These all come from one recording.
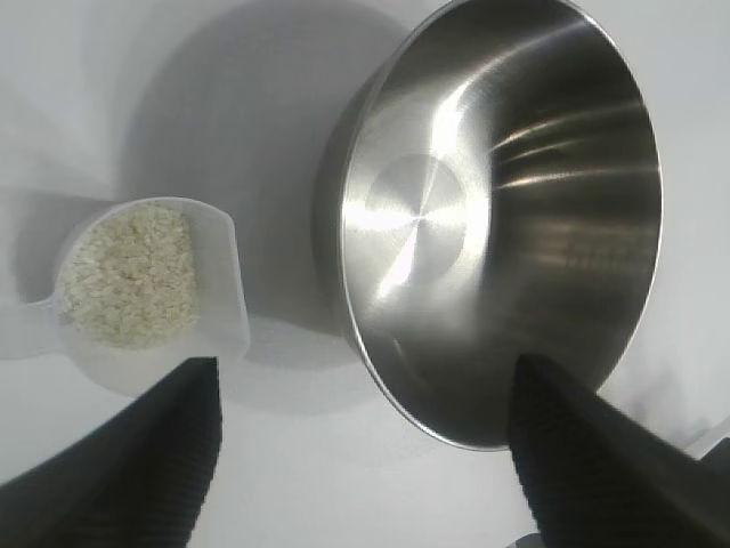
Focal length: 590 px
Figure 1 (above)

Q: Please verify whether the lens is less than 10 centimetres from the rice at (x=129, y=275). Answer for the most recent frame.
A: No.
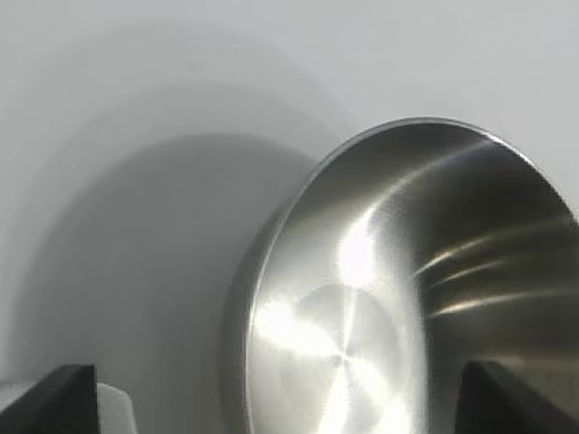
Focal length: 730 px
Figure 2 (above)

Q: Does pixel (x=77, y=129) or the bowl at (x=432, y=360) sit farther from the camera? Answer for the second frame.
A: bowl at (x=432, y=360)
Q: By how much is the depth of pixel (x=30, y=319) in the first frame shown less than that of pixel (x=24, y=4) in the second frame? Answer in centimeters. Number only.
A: 5.8
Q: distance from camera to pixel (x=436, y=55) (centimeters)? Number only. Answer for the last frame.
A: 41.9
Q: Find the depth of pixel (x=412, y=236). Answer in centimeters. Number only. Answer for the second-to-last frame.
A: 33.5
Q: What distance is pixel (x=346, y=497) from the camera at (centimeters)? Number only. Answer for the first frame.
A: 35.4
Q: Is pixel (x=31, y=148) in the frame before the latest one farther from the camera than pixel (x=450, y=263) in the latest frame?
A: No.
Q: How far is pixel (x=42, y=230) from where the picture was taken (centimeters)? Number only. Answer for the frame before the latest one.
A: 24.2
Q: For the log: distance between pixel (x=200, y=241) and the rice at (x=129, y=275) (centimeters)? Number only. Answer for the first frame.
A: 3.5
